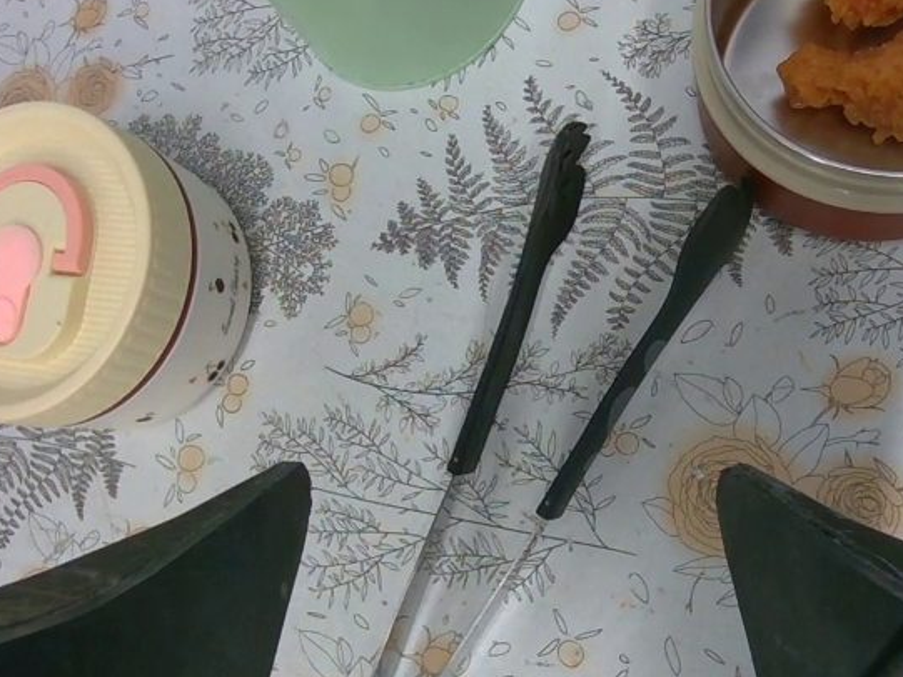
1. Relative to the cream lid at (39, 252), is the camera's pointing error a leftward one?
No
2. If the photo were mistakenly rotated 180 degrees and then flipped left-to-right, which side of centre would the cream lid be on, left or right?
Left
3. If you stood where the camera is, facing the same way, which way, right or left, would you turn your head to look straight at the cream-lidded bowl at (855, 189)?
Right
